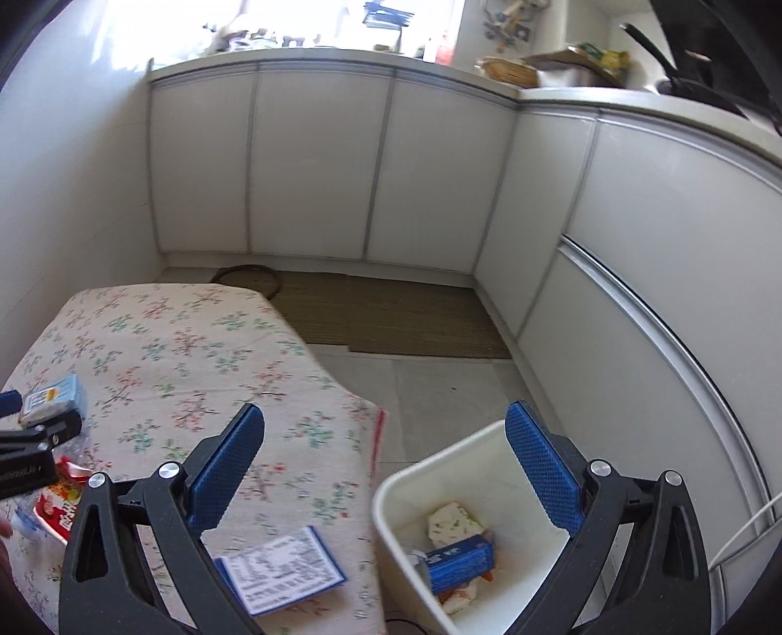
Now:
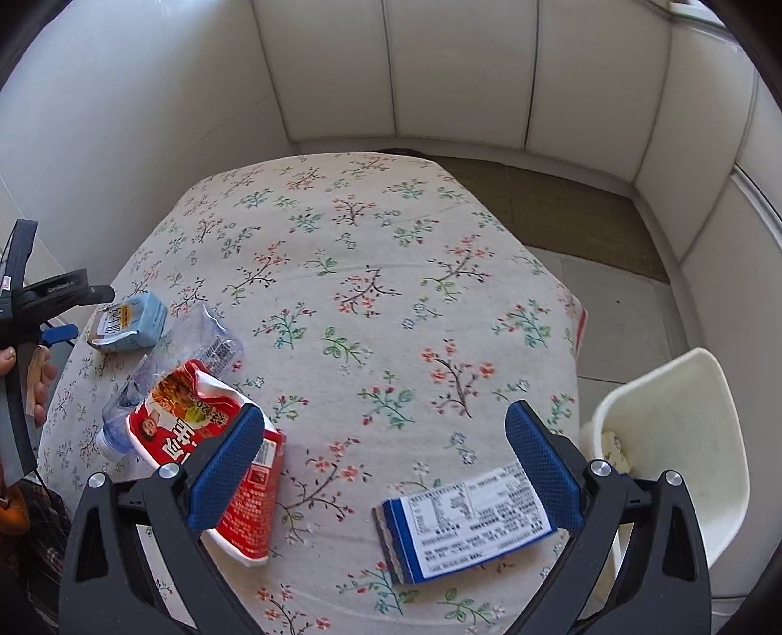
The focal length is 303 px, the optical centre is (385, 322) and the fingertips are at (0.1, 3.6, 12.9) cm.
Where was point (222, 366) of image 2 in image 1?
[98, 465]
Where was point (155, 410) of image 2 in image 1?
[49, 495]
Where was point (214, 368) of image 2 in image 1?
[92, 466]
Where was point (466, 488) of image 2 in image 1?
[265, 549]
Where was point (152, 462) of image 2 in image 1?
[57, 536]
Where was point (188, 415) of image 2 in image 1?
[69, 496]
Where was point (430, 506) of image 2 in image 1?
[243, 563]
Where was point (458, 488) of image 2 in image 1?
[259, 550]
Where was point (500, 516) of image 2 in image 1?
[295, 569]
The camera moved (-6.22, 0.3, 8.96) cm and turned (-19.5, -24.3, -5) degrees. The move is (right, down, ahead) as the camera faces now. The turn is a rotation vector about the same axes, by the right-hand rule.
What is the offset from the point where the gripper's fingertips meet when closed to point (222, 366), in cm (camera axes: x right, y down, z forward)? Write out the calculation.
In image 1: (98, 465)
Lens distortion: too large to triangulate
Depth by eye ≈ 20.9 cm
Right of the camera ≈ -12.8 cm
Down from the camera ≈ 3.4 cm
Offset = (right, down, depth) - fingertips = (-12.8, 3.4, 20.9) - (0.1, 3.6, 12.9) = (-12.9, -0.2, 8.0) cm
Is that point where the fingertips would close? no
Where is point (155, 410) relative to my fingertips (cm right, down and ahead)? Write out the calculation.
In image 1: (49, 495)
Lens distortion: too large to triangulate
Depth by eye ≈ 15.5 cm
Right of the camera ≈ -15.7 cm
Down from the camera ≈ 6.0 cm
Offset = (right, down, depth) - fingertips = (-15.7, 6.0, 15.5) - (0.1, 3.6, 12.9) = (-15.8, 2.4, 2.6) cm
Is that point where the fingertips would close? no
